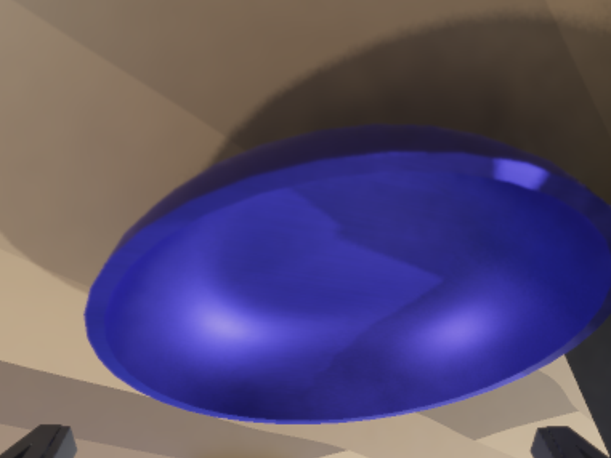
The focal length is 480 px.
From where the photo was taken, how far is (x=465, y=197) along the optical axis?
0.090m

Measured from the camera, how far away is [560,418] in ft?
0.740

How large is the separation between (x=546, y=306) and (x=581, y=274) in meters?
0.015

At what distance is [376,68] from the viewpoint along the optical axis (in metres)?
0.073

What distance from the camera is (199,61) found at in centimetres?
7.0

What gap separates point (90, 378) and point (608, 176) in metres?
0.152

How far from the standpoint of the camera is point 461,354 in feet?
0.392

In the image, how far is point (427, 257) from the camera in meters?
0.107

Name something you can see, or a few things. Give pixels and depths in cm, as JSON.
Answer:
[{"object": "bowl", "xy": [356, 277], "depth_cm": 11.1}]

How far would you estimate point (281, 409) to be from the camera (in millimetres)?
123

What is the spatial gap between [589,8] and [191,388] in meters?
0.104

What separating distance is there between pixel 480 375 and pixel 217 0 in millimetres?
100

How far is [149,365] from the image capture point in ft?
0.329

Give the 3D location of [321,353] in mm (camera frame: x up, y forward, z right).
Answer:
(-33, 127, 4)

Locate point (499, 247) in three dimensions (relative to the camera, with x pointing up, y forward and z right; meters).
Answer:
(-0.004, 0.100, 0.040)
